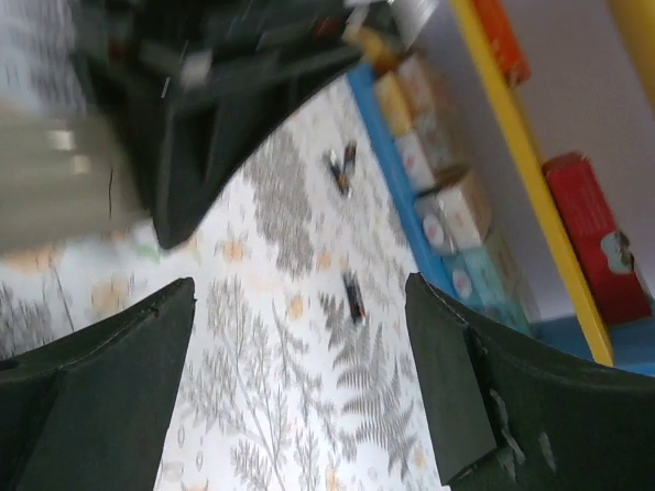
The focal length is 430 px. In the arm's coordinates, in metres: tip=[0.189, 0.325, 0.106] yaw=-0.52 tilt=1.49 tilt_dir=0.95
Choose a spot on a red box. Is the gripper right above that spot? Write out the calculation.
Red box: pixel (607, 262)
Spot straight below the gripper: (147, 343)
Error right in the image ≈ 0.408 m
Error up in the image ≈ 0.152 m
Image right, in the arm's axes = (cos(yaw), sin(yaw)) = (cos(-0.52), sin(-0.52)) = (0.868, -0.497)
Image up, in the arm's axes = (-sin(yaw), cos(yaw)) = (0.497, 0.868)
Move = error right · image right + error up · image up = 0.408 · (0.868, -0.497) + 0.152 · (0.497, 0.868) = (0.430, -0.071) m
Goal = tip + move = (0.189, 0.325) + (0.430, -0.071) = (0.619, 0.254) m
Length of the move = √(0.430² + (-0.071)²) = 0.436 m
Lined up (within 0.02 m)? 0.436 ≥ 0.02, so no
